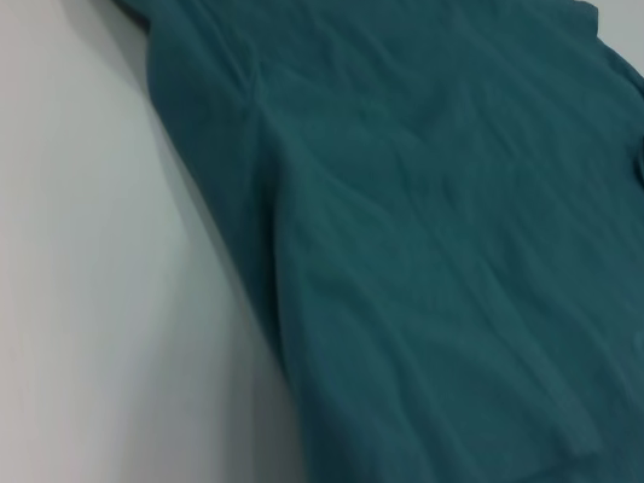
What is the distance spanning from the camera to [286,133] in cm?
30.3

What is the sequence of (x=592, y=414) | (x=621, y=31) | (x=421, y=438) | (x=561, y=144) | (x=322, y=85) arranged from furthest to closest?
(x=621, y=31) > (x=561, y=144) > (x=322, y=85) > (x=592, y=414) > (x=421, y=438)

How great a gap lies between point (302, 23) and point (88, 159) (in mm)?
174

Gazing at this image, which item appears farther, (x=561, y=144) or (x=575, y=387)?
(x=561, y=144)

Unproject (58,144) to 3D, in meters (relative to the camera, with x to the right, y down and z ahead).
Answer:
(-0.090, -0.033, 0.251)

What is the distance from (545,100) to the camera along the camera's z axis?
19.13 inches

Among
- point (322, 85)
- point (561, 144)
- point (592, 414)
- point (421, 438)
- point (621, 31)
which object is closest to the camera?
point (421, 438)

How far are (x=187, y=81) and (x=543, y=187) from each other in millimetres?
211

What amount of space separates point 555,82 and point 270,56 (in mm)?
248

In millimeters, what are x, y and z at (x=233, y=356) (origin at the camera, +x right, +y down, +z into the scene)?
(-28, 37, 234)

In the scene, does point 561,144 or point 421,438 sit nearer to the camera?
point 421,438

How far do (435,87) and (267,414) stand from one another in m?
0.251

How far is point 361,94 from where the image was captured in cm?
37.2

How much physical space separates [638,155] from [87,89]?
37.8cm

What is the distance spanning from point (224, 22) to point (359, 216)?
0.379 feet

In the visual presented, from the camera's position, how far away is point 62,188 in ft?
0.787

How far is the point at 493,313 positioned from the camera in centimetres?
30.8

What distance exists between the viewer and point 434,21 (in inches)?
18.75

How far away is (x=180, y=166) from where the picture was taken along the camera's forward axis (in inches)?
10.88

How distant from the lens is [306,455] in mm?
217

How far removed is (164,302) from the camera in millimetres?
233

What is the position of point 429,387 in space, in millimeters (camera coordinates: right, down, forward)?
(37, 50, 252)

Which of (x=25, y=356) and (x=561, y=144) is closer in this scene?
(x=25, y=356)
